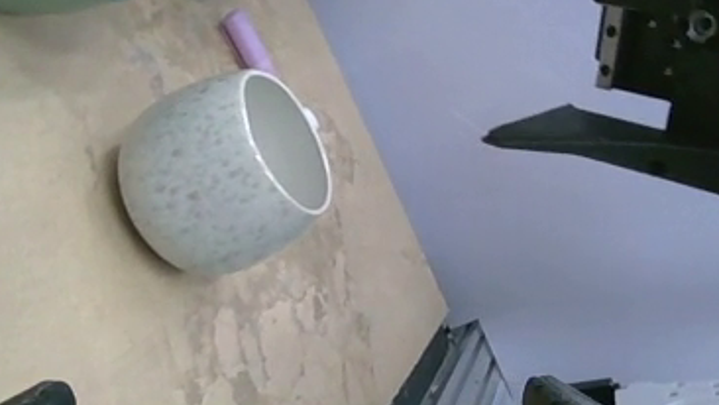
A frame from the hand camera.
For a person standing where the camera is and facing the same way, which hand, right or left, is farther from the white cup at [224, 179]?

Right.

Suppose two grippers wait at opposite side edges of the image. Which one, right or left, has the longer reach to the white cup?

Right.

